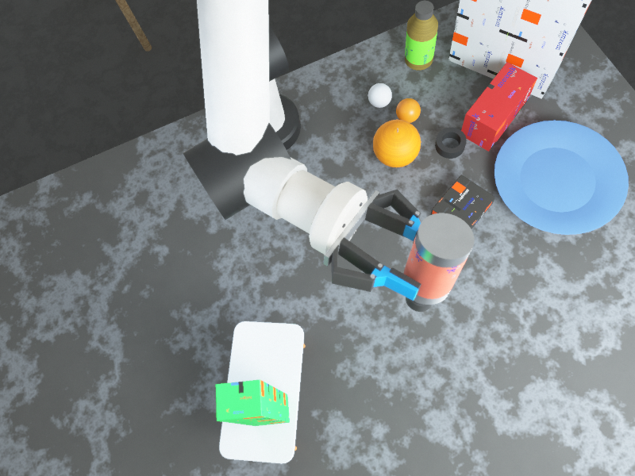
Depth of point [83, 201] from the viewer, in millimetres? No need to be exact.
983 mm.

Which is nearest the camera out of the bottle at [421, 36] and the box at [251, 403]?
The box.

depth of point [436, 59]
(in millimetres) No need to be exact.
1016 mm.

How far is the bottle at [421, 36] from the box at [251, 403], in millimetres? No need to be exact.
682 mm.

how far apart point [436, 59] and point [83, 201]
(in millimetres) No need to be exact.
704 mm.

